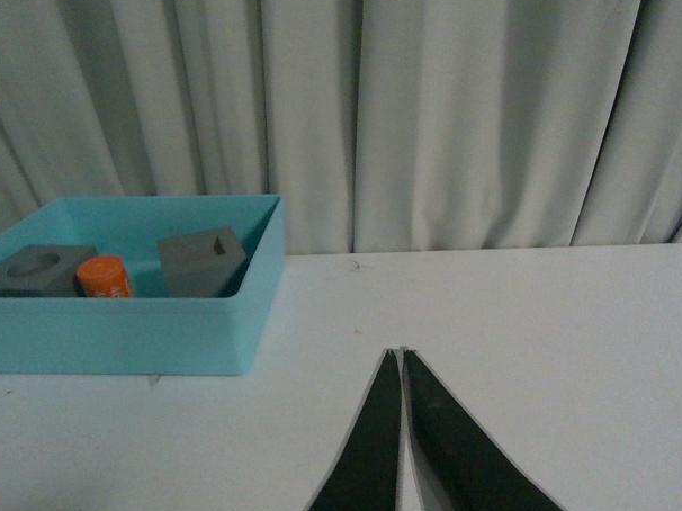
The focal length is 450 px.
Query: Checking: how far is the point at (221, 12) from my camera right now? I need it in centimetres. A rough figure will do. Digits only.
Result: 47
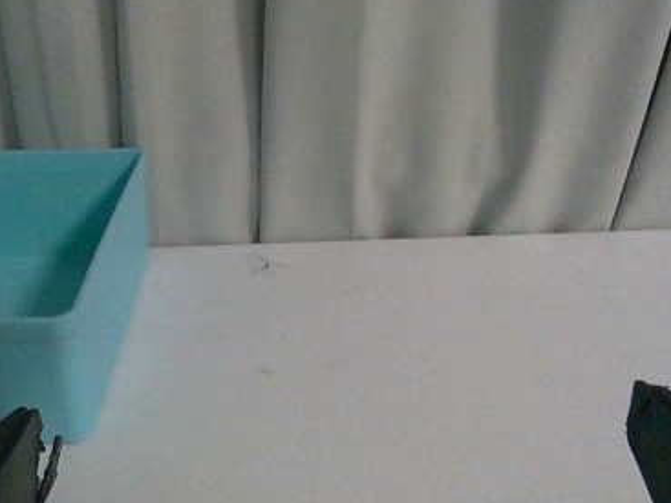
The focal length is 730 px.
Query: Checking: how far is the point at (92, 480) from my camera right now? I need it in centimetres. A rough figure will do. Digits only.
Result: 41
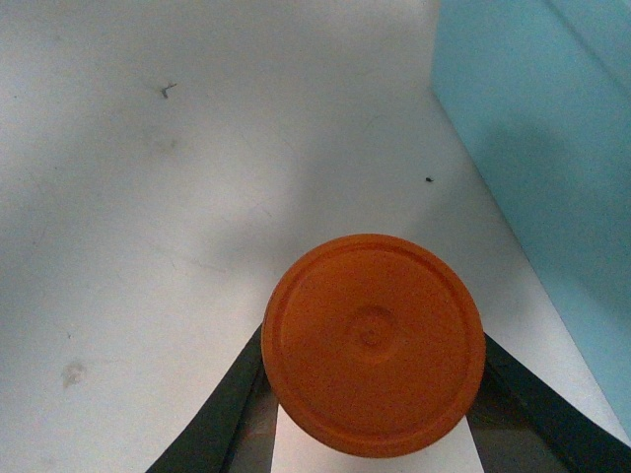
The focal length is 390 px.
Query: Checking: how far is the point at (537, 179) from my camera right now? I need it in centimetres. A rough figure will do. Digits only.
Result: 15
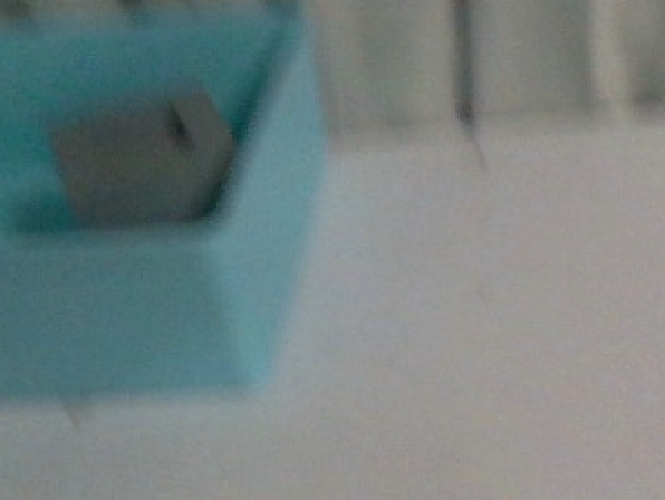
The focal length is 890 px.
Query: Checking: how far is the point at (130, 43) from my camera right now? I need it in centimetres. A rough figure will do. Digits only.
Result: 58
